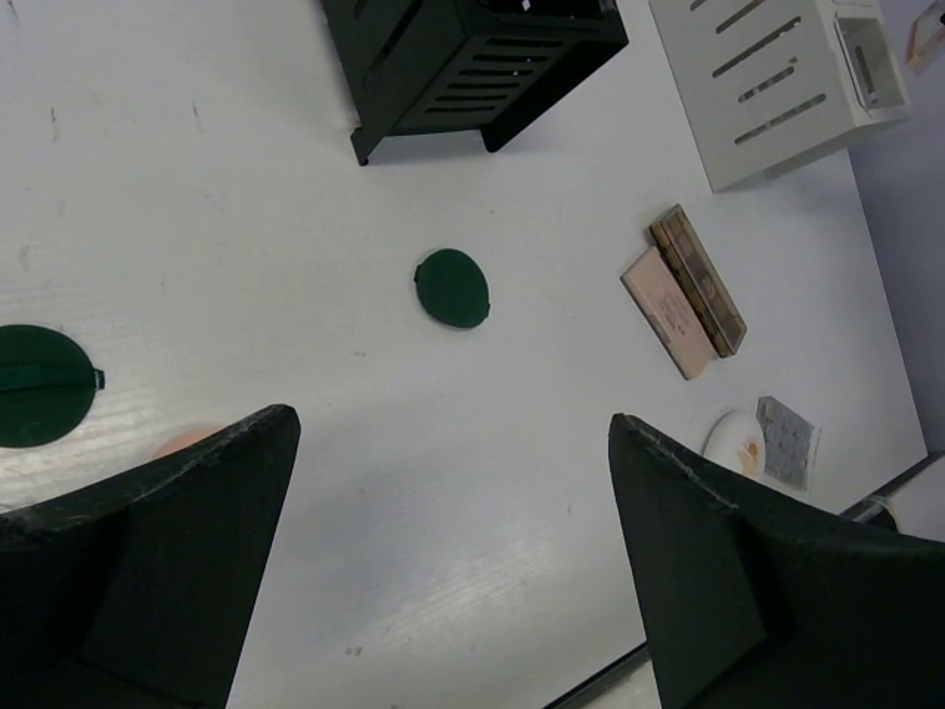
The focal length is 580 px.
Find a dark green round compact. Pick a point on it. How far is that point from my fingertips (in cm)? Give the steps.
Where the fingertips would meet: pixel (448, 424), depth ~ 14.9 cm
Dark green round compact: pixel (50, 383), depth ~ 25.2 cm
Ahead = object depth - fingertip depth = 25.2 - 14.9 = 10.3 cm
Right of the fingertips ~ -17.9 cm
Down from the fingertips ~ -0.6 cm
Straight-line distance = sqrt(ahead**2 + right**2 + down**2) = sqrt(10.3**2 + (-17.9)**2 + (-0.6)**2) = 20.7 cm
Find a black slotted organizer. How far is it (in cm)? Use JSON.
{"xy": [431, 65], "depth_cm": 27.1}
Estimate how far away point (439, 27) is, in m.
0.26
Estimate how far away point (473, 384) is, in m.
0.37
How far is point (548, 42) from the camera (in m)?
0.28
